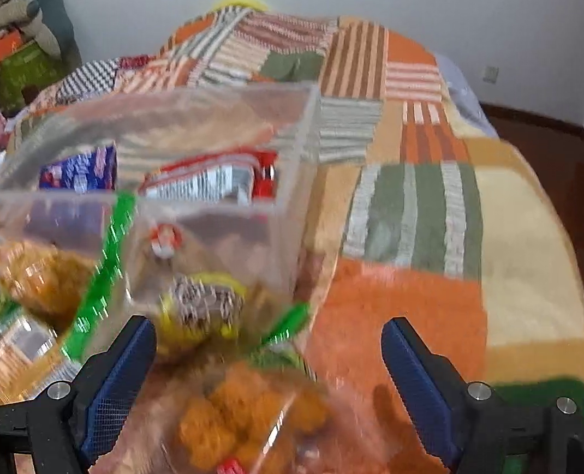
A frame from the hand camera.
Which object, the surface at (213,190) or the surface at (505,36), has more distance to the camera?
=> surface at (505,36)
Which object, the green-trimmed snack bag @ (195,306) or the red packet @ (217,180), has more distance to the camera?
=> red packet
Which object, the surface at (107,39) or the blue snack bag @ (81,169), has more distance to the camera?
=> surface at (107,39)
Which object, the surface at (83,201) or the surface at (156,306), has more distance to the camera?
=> surface at (83,201)
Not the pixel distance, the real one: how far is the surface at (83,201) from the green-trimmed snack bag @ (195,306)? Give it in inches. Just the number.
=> 4
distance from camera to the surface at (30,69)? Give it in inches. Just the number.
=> 42
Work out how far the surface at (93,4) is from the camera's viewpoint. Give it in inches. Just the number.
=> 45
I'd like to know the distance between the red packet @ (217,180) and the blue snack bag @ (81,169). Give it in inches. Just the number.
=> 5
